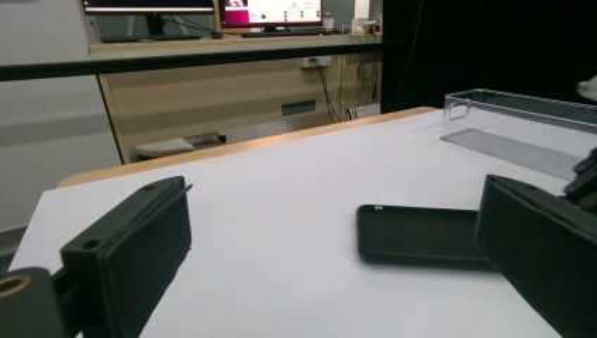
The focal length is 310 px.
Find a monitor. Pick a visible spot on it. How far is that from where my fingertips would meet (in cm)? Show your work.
Where the fingertips would meet: pixel (325, 189), depth: about 11.4 cm
Monitor: pixel (266, 14), depth: about 178.3 cm
Ahead = object depth - fingertip depth = 178.3 - 11.4 = 166.9 cm
Right of the fingertips: about -20.1 cm
Down from the fingertips: about -91.2 cm
Distance = sqrt(ahead^2 + right^2 + down^2) = sqrt(166.9^2 + (-20.1)^2 + (-91.2)^2) = 191.3 cm
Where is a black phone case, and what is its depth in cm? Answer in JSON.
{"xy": [409, 235], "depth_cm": 27.8}
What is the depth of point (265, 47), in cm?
148.2
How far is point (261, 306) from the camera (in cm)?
21.5
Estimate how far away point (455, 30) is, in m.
1.321
